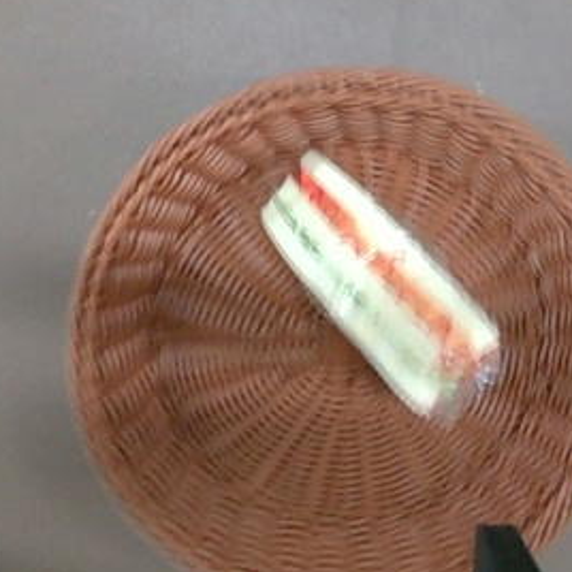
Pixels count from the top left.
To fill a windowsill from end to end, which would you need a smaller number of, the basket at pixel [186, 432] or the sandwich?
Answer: The basket.
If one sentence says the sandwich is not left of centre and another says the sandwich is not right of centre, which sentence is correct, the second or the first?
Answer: The first.
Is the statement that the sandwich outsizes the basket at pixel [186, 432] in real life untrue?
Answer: Yes.
